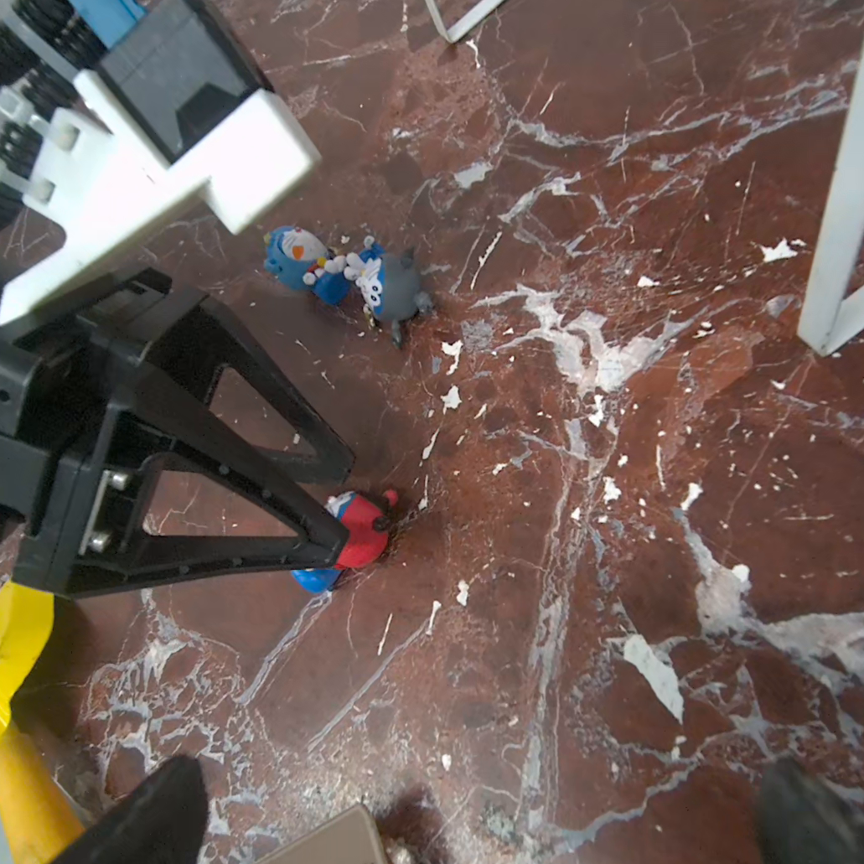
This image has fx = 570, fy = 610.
Q1. To be horizontally centred in the wrist-camera photo, does the blue-headed figurine seen at (299, 253) need to move right or left?
A) left
B) right
A1. B

Q2. Work out the camera-relative left/right, up/down and forward/back move that takes the blue-headed figurine seen at (299, 253) to the spot where the grey-headed figurine seen at (398, 285) is.
A) right 5.5 centimetres, down 2.4 centimetres, back 3.1 centimetres
B) left 5.5 centimetres, up 2.4 centimetres, back 3.1 centimetres
C) right 5.5 centimetres, up 2.4 centimetres, back 3.1 centimetres
D) left 5.5 centimetres, down 2.4 centimetres, back 3.1 centimetres
A2. A

